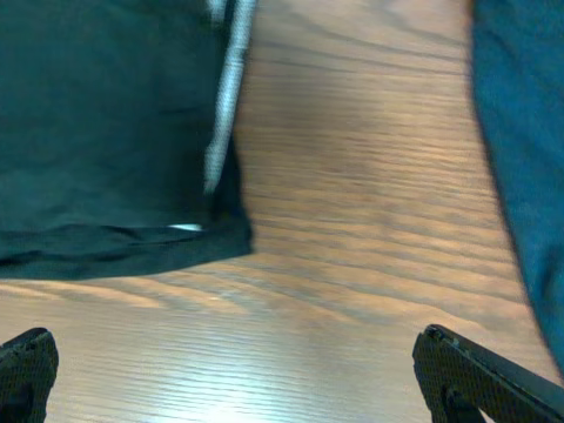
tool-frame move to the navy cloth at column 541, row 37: Right 9.4 in, up 2.6 in, forward 10.1 in.
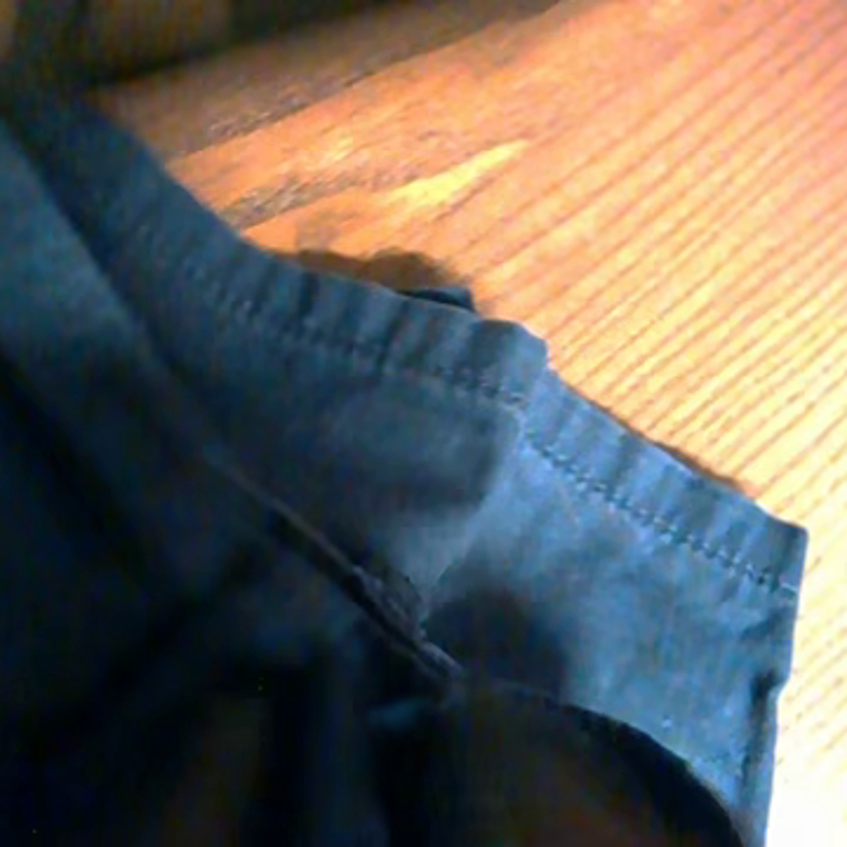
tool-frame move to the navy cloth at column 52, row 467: Left 1.9 in, up 0.5 in, forward 1.4 in.
